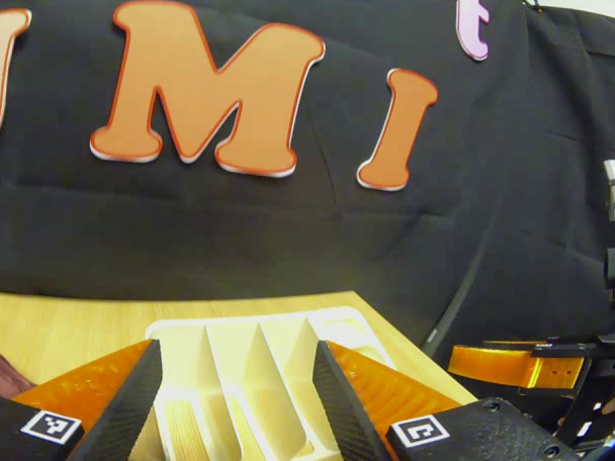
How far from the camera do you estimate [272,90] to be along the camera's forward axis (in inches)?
20.95

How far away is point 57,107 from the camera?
0.38 meters

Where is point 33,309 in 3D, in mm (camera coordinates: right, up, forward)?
(-602, -221, 518)

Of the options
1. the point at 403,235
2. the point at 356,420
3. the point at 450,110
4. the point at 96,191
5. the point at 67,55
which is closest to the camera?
the point at 356,420

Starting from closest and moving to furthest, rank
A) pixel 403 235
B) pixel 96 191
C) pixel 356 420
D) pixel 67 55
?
pixel 356 420, pixel 67 55, pixel 96 191, pixel 403 235

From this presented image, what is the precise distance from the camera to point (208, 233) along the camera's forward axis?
2.130ft

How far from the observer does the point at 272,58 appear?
0.50 m

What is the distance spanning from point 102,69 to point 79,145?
155mm

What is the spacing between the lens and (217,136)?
1.753 feet

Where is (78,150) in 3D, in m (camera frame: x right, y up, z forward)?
(-0.381, 0.156, 0.430)

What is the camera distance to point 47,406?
6.3cm

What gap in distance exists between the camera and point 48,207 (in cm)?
45.9

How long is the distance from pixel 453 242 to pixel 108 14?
1.22 meters

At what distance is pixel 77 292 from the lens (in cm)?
59.4

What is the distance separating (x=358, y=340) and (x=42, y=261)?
648 millimetres

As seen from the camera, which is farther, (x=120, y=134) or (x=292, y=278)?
(x=292, y=278)

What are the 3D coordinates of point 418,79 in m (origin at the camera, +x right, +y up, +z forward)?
(0.283, 0.393, 0.663)

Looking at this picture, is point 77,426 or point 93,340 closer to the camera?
point 77,426

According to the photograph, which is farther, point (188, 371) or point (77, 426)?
point (188, 371)

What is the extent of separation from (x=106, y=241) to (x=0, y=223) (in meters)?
0.24

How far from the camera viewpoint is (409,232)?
3.099 feet

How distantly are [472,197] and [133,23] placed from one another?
1.09 meters

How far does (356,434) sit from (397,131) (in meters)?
0.74
